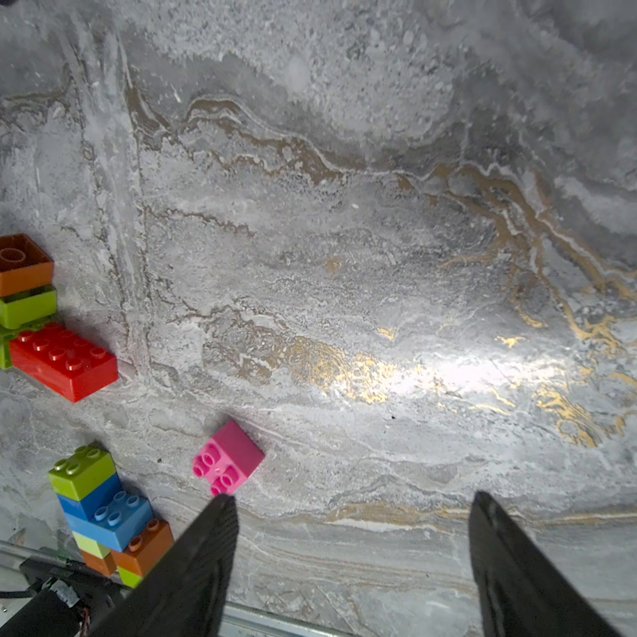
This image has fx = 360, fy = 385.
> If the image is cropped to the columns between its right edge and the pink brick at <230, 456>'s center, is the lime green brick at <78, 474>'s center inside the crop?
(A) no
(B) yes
(A) no
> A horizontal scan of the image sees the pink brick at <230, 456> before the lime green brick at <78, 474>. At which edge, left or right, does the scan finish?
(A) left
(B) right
(A) left
